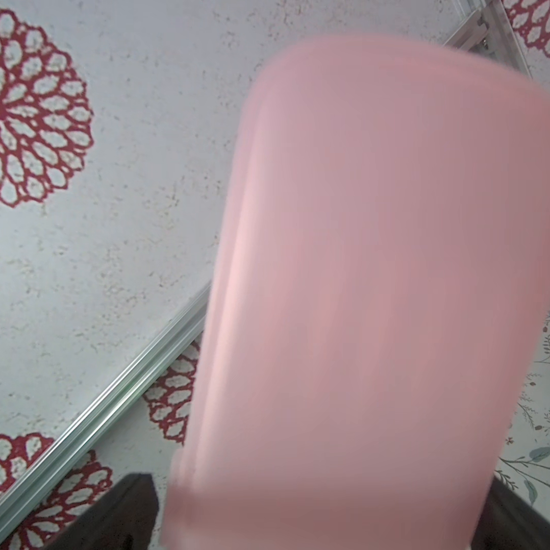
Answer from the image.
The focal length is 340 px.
**Question:** How far is the pink case at <406, 190> from where the fingertips are, in cm? A rough figure will do.
**Answer:** about 8cm

